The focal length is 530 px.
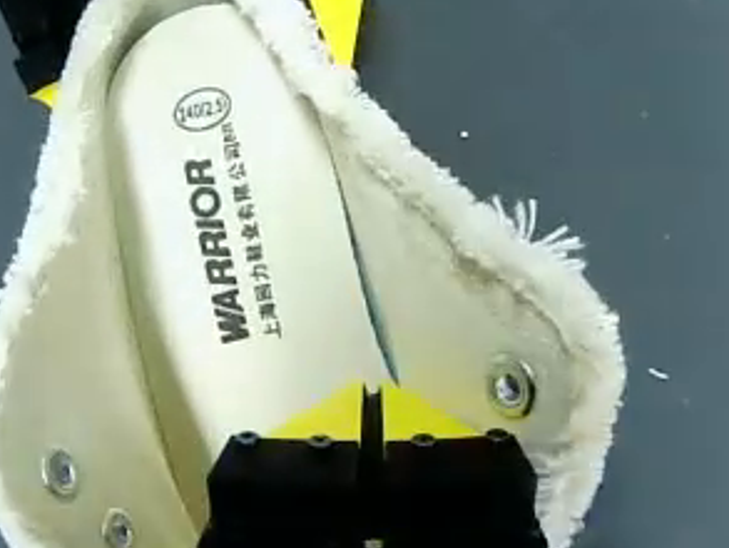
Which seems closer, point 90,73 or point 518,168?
point 90,73

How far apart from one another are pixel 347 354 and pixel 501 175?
0.079 meters

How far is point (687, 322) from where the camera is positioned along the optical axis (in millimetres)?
164

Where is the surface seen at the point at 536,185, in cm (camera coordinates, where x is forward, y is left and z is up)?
(16.2, -5.5, 2.8)

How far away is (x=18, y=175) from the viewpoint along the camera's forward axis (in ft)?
0.551

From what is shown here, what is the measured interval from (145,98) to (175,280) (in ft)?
0.161

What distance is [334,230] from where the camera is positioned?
125mm

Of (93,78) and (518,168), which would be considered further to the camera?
(518,168)

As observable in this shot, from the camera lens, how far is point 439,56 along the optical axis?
15.9 centimetres

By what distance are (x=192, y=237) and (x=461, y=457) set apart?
0.266 feet

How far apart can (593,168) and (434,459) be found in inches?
4.64

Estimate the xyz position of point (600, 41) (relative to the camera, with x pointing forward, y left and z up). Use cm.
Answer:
(15.7, -8.3, 7.9)

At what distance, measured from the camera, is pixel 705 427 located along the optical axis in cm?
16.7

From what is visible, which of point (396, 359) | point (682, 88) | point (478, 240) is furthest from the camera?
point (682, 88)

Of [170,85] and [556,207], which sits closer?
[170,85]

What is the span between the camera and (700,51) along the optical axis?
0.155m

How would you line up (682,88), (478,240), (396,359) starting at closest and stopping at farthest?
(478,240), (396,359), (682,88)

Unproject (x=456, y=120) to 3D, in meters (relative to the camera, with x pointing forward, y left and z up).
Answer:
(0.161, -0.029, 0.048)

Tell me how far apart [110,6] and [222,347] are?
9.6cm

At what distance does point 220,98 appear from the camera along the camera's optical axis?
12.6cm

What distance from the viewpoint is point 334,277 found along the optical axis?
125mm

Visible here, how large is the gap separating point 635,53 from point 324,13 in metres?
0.111

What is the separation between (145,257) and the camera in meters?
0.125
